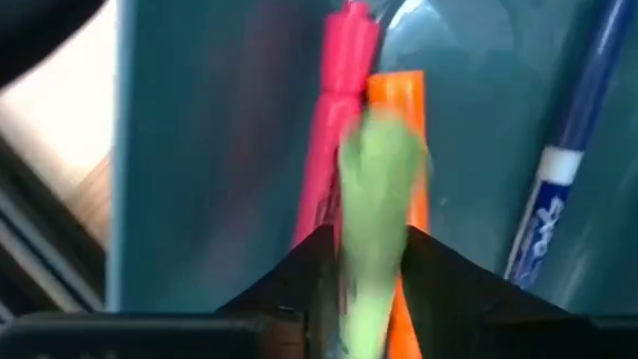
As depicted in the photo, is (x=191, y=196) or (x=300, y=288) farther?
(x=191, y=196)

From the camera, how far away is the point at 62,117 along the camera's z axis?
6.97 inches

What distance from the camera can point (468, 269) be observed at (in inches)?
2.91

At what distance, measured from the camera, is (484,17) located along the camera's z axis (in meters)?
0.116

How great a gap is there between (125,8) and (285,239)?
9.7 cm

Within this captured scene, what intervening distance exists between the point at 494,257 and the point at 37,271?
0.219 m

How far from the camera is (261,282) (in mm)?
70

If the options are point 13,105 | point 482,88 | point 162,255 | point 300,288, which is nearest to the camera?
point 300,288

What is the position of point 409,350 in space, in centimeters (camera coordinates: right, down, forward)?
(3.0, 5.6, 11.6)

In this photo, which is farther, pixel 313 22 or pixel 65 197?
pixel 65 197

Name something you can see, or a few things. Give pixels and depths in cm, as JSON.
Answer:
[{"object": "blue-capped marker", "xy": [567, 143], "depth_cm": 11.4}, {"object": "pink marker", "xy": [339, 122], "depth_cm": 11.7}, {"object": "pale green marker", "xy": [372, 188], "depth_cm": 9.4}, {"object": "orange marker", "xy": [406, 100], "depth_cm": 11.4}]

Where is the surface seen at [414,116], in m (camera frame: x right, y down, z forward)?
(0.031, -0.020, 0.114)

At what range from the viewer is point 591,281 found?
132 millimetres

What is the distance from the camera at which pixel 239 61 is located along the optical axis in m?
0.107

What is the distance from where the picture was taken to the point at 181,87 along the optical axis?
0.286 feet

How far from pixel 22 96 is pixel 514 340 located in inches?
8.81

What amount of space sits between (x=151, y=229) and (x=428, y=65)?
0.099 metres

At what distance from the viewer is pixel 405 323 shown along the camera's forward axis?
0.376 feet
